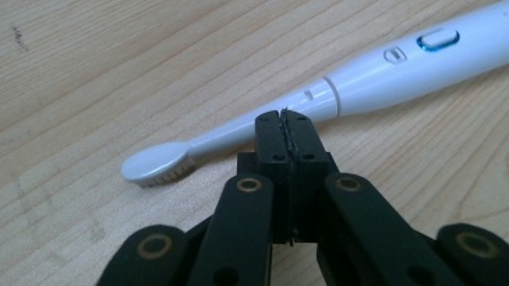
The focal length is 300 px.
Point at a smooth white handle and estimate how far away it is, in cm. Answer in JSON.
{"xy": [492, 36], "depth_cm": 11.6}
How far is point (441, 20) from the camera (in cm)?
14.1
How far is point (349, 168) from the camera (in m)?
0.119
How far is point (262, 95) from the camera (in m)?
0.130
